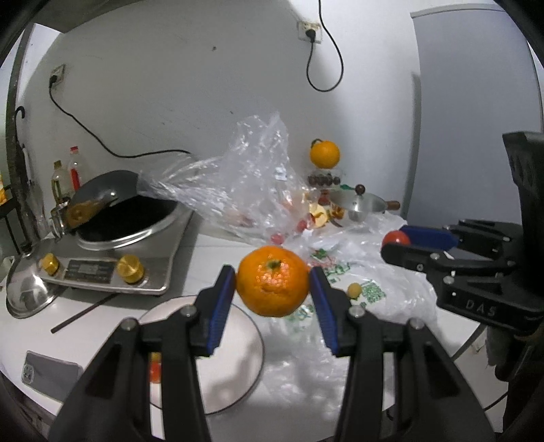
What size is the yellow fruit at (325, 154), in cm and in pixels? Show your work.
True size: about 9.6 cm
Edges: (309, 154), (340, 154)
Apparent size = 340 - 309 = 31 px
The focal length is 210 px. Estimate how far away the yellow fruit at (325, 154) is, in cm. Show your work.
Distance from the camera = focal length * true size / apparent size = 210 * 9.6 / 31 = 65.0 cm
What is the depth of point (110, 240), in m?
0.288
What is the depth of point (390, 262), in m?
0.148
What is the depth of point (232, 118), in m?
0.609
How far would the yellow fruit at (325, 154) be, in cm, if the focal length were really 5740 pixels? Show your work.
Distance from the camera = focal length * true size / apparent size = 5740 * 9.6 / 31 = 1777.5 cm
